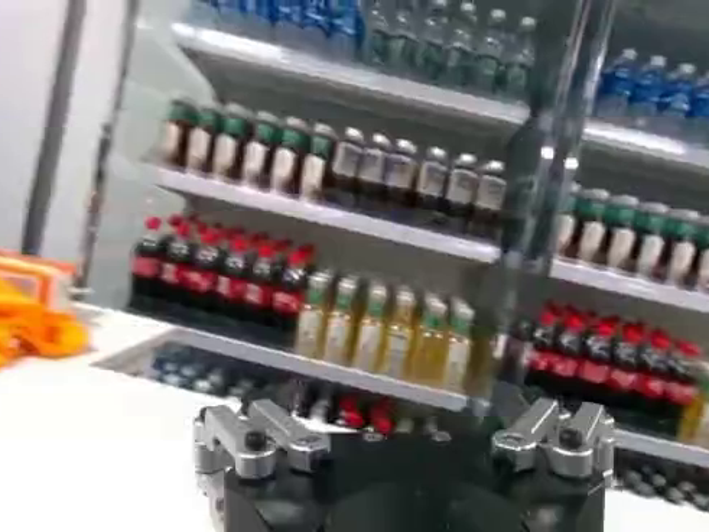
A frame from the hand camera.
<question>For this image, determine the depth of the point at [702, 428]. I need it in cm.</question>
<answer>~109.5 centimetres.</answer>
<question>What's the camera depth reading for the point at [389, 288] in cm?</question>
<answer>~123.9 centimetres.</answer>
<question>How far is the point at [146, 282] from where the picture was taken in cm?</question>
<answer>~116.5 centimetres.</answer>
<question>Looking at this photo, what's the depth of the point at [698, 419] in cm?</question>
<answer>~109.7 centimetres.</answer>
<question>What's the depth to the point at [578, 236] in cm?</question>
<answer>~114.5 centimetres.</answer>
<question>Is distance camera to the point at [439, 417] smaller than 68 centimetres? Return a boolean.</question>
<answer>False</answer>
